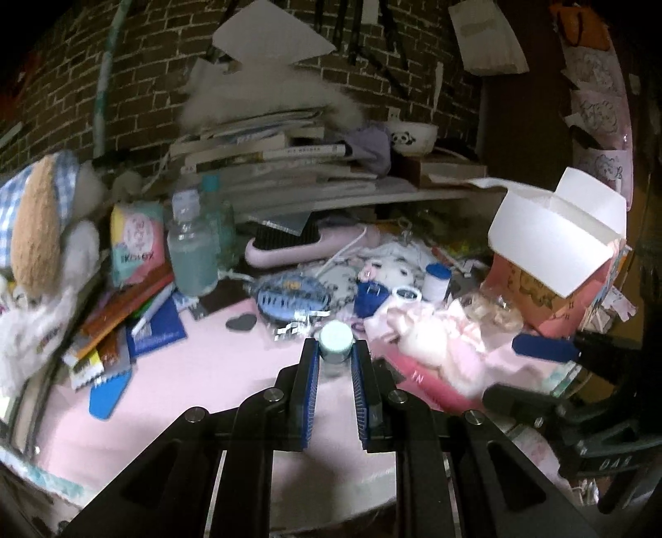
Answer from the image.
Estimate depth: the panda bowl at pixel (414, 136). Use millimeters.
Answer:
372
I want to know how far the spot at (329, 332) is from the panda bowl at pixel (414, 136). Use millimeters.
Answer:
402
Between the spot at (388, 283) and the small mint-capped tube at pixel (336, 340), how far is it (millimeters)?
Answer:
148
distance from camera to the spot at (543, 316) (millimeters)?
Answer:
214
